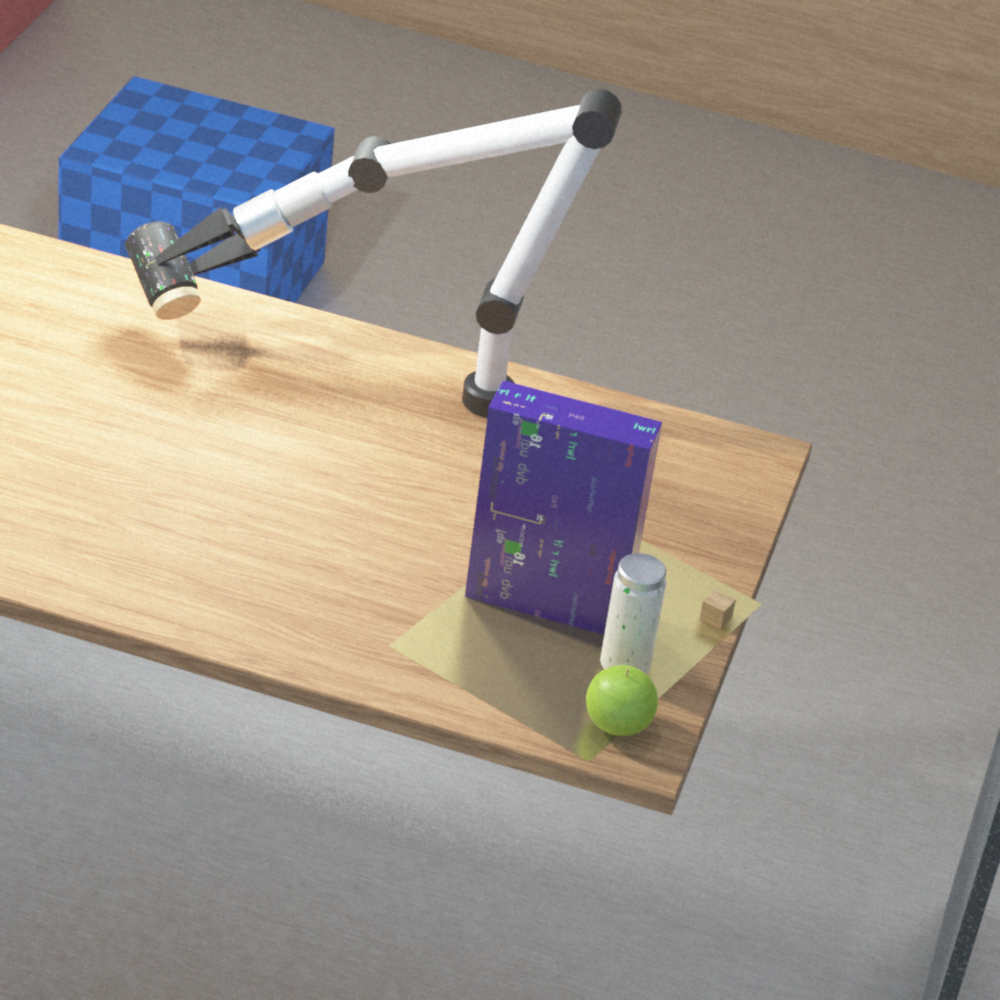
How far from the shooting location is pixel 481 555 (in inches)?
125.75

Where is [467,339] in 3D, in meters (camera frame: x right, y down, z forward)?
(-0.060, -0.297, 4.980)

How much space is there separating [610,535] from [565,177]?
18.74 inches

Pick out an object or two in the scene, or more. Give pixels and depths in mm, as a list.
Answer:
- jar [634,612]: 3081 mm

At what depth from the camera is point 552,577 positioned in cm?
318.2

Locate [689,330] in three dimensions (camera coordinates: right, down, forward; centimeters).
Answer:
(35.7, -32.0, 508.1)

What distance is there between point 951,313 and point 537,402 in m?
2.31

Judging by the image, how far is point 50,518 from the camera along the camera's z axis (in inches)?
128.89

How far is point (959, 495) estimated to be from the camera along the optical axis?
187.44 inches

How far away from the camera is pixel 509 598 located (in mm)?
3220

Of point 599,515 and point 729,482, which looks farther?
point 729,482

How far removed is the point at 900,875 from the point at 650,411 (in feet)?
2.92

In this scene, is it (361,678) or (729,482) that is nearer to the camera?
(361,678)

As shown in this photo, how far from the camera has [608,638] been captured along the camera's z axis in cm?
312.7

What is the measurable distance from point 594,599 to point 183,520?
520 millimetres

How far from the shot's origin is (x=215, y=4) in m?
5.89

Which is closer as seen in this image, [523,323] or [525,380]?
[525,380]

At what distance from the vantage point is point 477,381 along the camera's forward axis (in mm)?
3521
